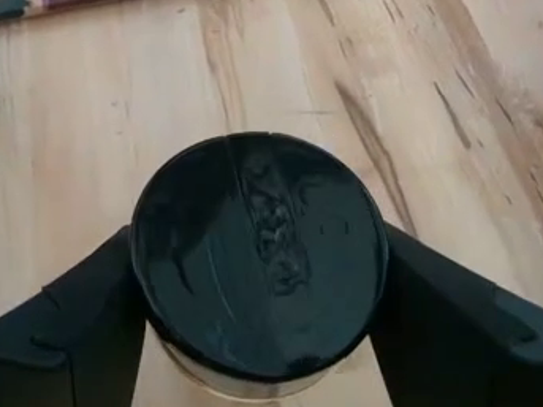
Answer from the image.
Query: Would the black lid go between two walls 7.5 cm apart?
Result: yes
